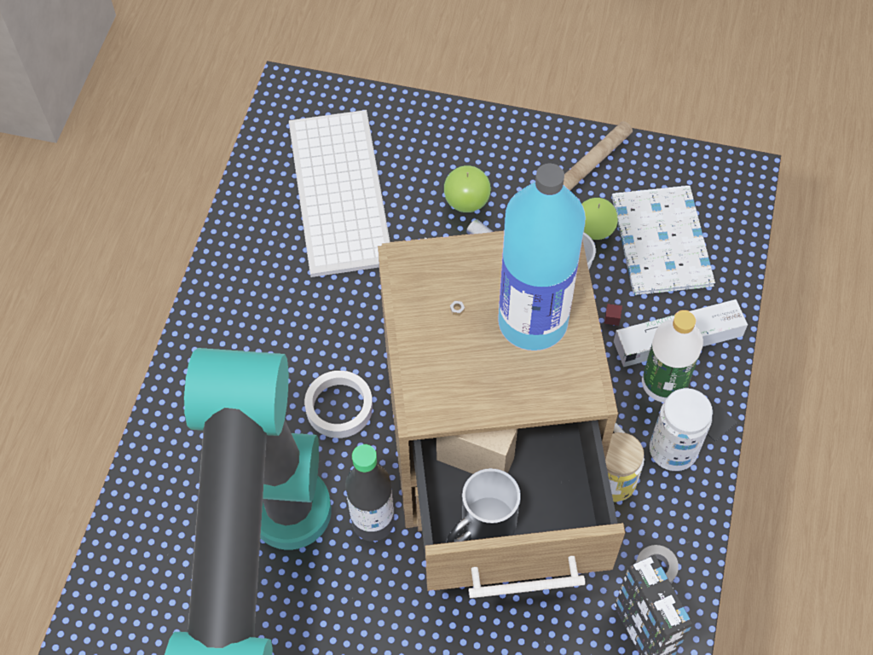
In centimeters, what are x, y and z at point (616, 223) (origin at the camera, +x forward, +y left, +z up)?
(205.3, -28.1, 16.3)

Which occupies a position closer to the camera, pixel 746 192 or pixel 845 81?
pixel 746 192

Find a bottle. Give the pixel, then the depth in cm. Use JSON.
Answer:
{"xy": [540, 261], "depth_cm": 145.4}

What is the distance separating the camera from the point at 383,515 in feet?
5.807

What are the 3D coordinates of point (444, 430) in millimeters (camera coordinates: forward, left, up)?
(1585, -10, -124)

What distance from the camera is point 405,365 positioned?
1.628 metres

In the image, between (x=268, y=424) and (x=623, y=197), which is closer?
(x=268, y=424)

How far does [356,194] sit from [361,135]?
4.61 inches

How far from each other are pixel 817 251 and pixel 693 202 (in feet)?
3.575

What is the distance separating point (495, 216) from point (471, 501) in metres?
0.583

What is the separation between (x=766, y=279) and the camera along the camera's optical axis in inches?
119.80

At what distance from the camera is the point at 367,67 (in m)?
3.354

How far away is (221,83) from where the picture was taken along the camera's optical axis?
131.22 inches

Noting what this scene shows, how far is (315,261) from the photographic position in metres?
2.044

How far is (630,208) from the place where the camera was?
209.6cm

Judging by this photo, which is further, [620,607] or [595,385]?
[620,607]

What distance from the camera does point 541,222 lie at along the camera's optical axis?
55.72 inches

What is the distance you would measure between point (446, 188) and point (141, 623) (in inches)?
31.45

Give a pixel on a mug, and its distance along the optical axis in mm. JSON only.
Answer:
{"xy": [488, 503], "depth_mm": 1690}
